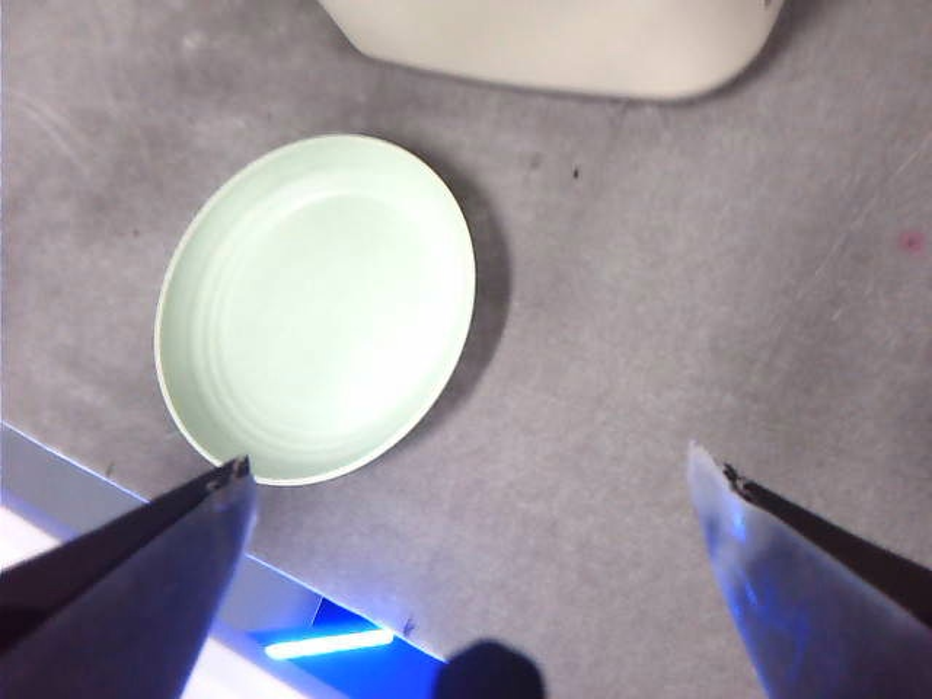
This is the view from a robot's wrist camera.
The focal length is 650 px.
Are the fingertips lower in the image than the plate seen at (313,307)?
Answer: yes
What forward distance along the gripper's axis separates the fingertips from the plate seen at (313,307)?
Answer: 24.2 cm
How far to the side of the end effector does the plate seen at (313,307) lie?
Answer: 9.3 cm to the left
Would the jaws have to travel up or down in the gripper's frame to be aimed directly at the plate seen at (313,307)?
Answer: down
